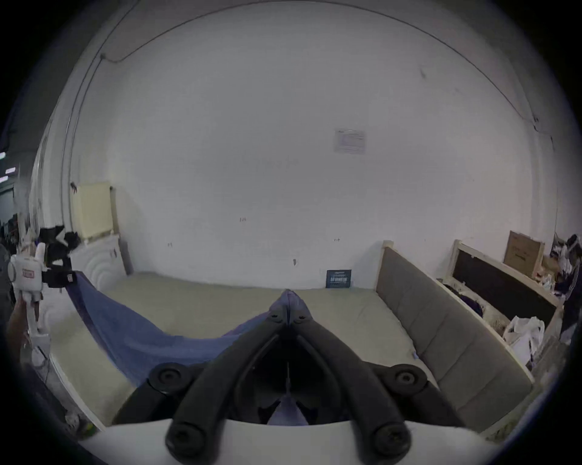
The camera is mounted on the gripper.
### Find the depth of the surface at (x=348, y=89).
35.1 in

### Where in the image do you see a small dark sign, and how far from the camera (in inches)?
(x=338, y=279), 45.9 in

